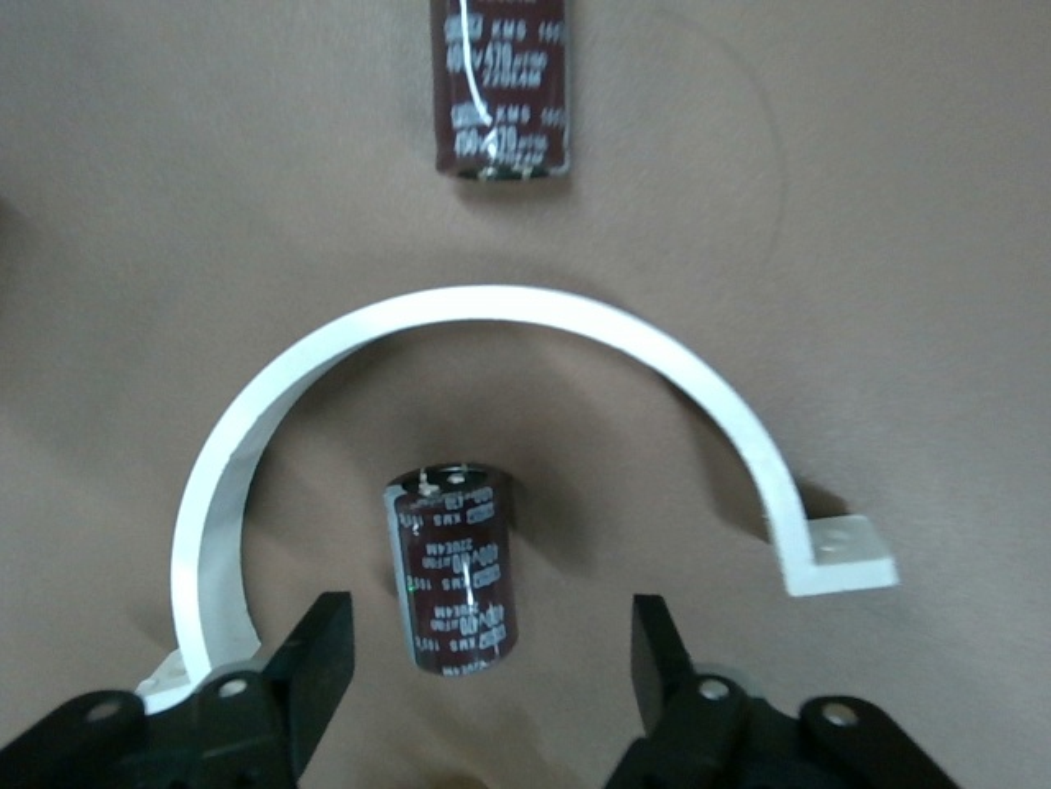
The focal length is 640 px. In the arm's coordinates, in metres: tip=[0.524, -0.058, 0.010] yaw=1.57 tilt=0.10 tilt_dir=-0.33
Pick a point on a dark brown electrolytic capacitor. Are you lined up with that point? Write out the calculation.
Dark brown electrolytic capacitor: at (501, 107)
Spot straight below the gripper: (490, 642)
Error right in the image ≈ 0.007 m
Error up in the image ≈ 0.126 m
Image right, in the arm's axes = (cos(yaw), sin(yaw)) = (cos(1.57), sin(1.57)) = (0.001, 1.000)
Image up, in the arm's axes = (-sin(yaw), cos(yaw)) = (-1.000, 0.001)
Move = error right · image right + error up · image up = 0.007 · (0.001, 1.000) + 0.126 · (-1.000, 0.001) = (-0.126, 0.007) m
Target = tip + move = (0.524, -0.058) + (-0.126, 0.007) = (0.398, -0.051) m
Distance to move = √((-0.126)² + 0.007²) = 0.126 m
Lined up (within 0.02 m)? 0.126 ≥ 0.02, so no
